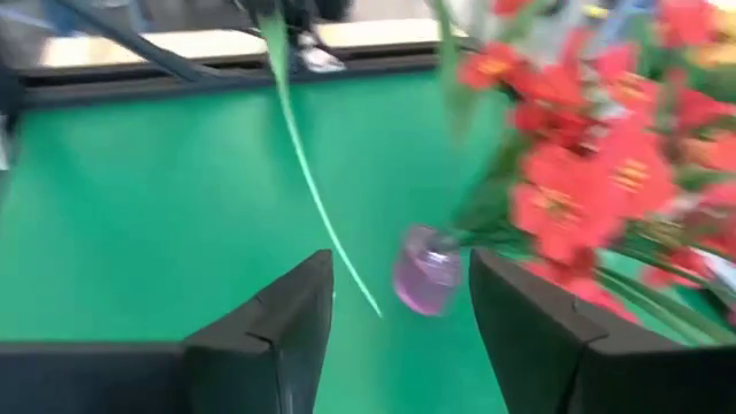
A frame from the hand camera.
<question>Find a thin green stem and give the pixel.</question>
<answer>(308,173)</answer>
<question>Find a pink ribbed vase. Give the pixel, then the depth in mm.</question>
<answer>(426,273), 331 mm</answer>
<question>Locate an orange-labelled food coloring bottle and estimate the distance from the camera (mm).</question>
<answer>This image doesn't seem to have an orange-labelled food coloring bottle in it.</answer>
